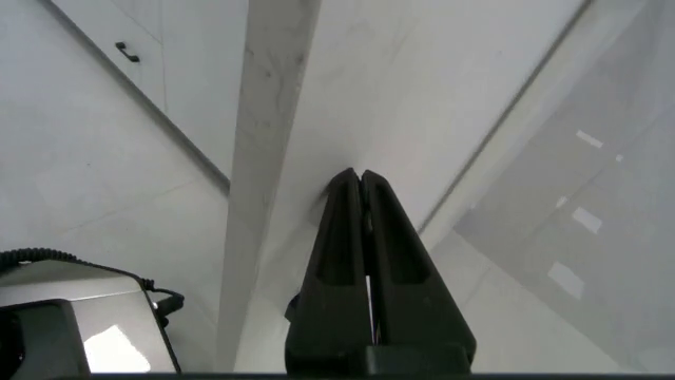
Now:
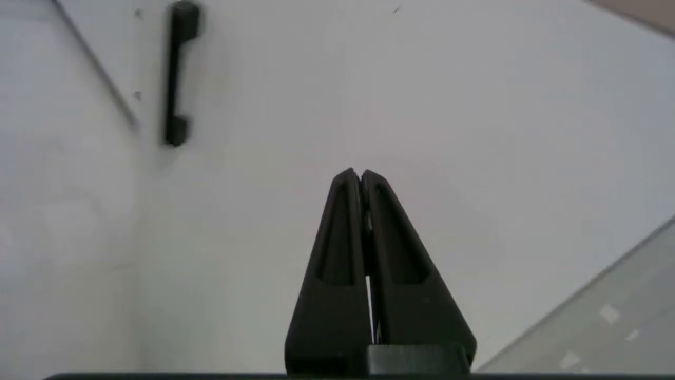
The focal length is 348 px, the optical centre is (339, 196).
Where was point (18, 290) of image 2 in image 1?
[60, 230]
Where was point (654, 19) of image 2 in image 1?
out of view
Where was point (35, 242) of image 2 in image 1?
[60, 192]
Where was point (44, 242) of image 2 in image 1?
[68, 191]
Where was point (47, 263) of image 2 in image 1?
[77, 207]
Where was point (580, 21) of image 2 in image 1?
out of view
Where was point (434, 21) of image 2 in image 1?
out of view
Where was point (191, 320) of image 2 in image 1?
[211, 237]
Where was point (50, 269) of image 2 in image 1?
[80, 212]
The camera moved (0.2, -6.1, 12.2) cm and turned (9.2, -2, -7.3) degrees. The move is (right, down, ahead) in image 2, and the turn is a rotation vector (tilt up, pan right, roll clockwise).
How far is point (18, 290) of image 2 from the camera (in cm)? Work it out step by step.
In image 1: (60, 230)
Lens distortion: small
Corrected for the turn = (60, 230) rotated by (-9.2, 2, 7.3) degrees = (68, 251)
Disparity in x = 68 - 18 = 50 px
Pixels from centre = 68 - 339 = -271 px
Depth = (focal length * move right - pixels from centre * move ahead) / disparity = (348 * 0.2 - (-271) * 12.2) / 50 = (69.6 - (-3306.2)) / 50 = 3375.8 / 50 = 67.5 cm
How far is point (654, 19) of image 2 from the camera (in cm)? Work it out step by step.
In image 1: out of view, so can't triangulate
Depth by eye ≈ 23.5 cm
